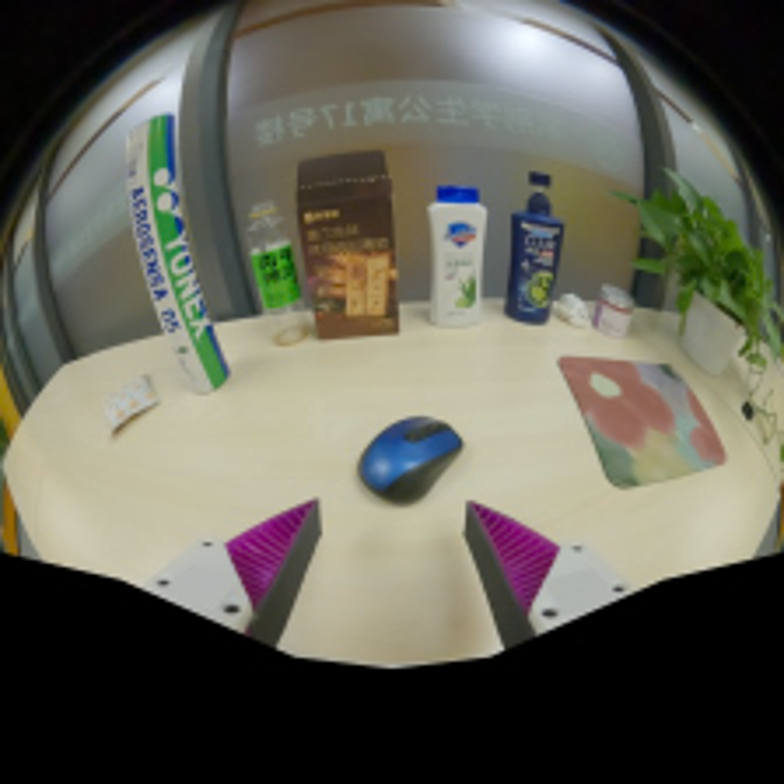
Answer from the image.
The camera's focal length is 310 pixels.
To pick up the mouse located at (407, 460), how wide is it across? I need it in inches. About 2.1 in, judging by the image.
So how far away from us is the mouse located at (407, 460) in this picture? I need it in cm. Maybe 21.9 cm.
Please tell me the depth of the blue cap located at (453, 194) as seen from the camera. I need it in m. Estimated at 0.320 m.
